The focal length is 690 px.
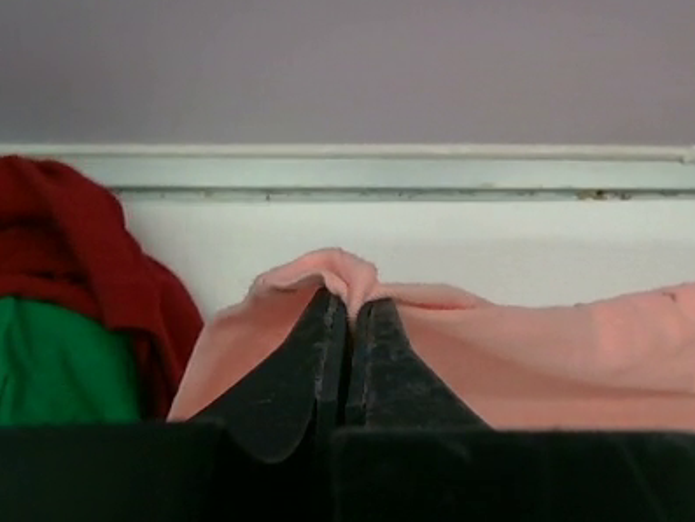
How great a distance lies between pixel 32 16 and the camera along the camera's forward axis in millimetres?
325

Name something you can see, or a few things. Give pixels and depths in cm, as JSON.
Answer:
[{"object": "bright green t-shirt", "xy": [6, 359], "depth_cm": 30.0}, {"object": "pale rail", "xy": [522, 170], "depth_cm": 44.0}, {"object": "dark red t-shirt", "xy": [14, 228], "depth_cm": 39.0}]

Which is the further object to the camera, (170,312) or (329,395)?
(170,312)

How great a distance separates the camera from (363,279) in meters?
0.141

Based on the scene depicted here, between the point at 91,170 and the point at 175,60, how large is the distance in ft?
0.388

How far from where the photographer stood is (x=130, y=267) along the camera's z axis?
33.2 cm

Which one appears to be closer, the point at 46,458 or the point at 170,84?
the point at 46,458

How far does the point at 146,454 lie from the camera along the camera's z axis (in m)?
0.035

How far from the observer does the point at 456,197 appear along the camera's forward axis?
43.2cm

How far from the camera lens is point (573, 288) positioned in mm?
400

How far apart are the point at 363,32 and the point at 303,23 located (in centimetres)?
2.9

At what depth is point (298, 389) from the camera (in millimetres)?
92

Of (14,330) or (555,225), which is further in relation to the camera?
(555,225)

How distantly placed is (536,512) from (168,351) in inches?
12.31

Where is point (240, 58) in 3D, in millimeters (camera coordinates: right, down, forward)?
(-55, -106, 356)

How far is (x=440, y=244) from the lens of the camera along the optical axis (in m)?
0.410

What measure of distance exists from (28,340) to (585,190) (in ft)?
1.084

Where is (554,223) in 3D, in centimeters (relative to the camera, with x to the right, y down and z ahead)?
(12.7, -2.3, 41.5)
